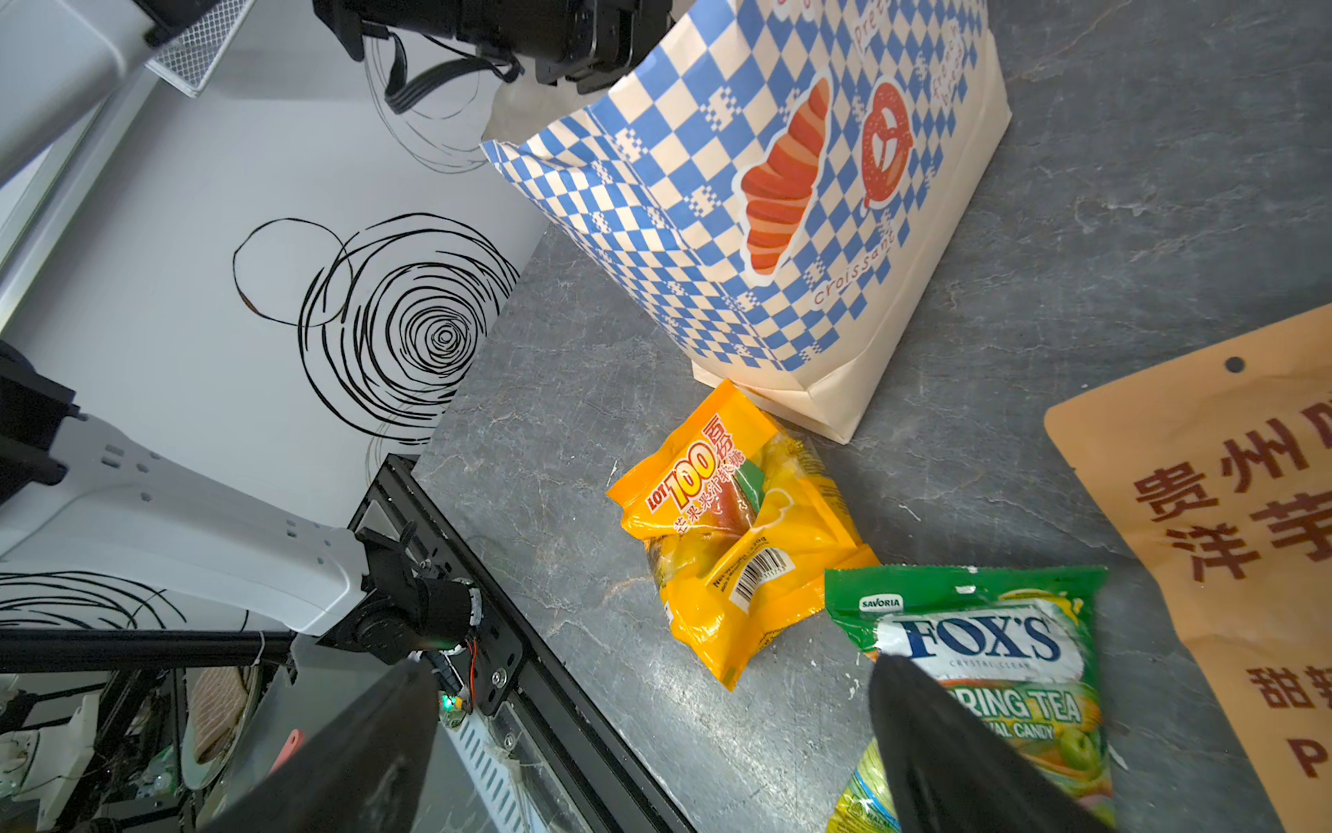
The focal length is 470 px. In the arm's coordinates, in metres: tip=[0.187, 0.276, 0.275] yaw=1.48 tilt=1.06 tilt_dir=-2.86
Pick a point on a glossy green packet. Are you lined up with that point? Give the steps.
Glossy green packet: at (993, 633)
Spot straight below the gripper: (875, 672)
Error right in the image ≈ 0.067 m
Error up in the image ≈ 0.015 m
Image right, in the arm's axes = (cos(yaw), sin(yaw)) = (cos(1.48), sin(1.48)) = (0.091, 0.996)
Image up, in the arm's axes = (-sin(yaw), cos(yaw)) = (-0.996, 0.091)
Move = error right · image right + error up · image up = 0.067 · (0.091, 0.996) + 0.015 · (-0.996, 0.091) = (-0.009, 0.068) m
Target = tip + move = (0.187, 0.276) + (-0.009, 0.068) = (0.178, 0.344) m
Distance to move = √((-0.009)² + 0.068²) = 0.069 m
Lined up (within 0.02 m)? 0.069 ≥ 0.02, so no
